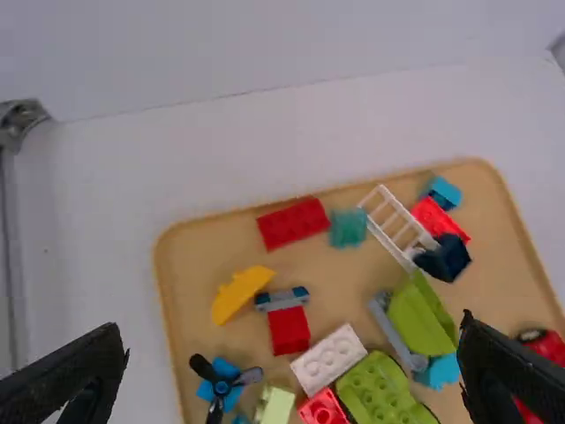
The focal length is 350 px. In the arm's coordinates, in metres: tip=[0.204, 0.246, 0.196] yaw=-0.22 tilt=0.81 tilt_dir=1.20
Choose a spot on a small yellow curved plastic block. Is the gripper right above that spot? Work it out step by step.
Small yellow curved plastic block: at (248, 282)
Where the gripper would land: (251, 339)
Gap right in the picture ≈ -0.005 m
Gap up in the picture ≈ 0.046 m
Picture right, in the arm's axes = (cos(yaw), sin(yaw)) = (cos(-0.22), sin(-0.22)) = (0.976, -0.218)
Picture up, in the arm's axes = (-sin(yaw), cos(yaw)) = (0.218, 0.976)
Move = gap right * picture right + gap up * picture up = -0.005 * (0.976, -0.218) + 0.046 * (0.218, 0.976) = (0.005, 0.046) m
Goal = tip + move = (0.204, 0.246) + (0.005, 0.046) = (0.209, 0.292) m
Length of the move = sqrt(0.005^2 + 0.046^2) = 0.046 m
Lined up (within 0.02 m)? 0.046 >= 0.02, so no
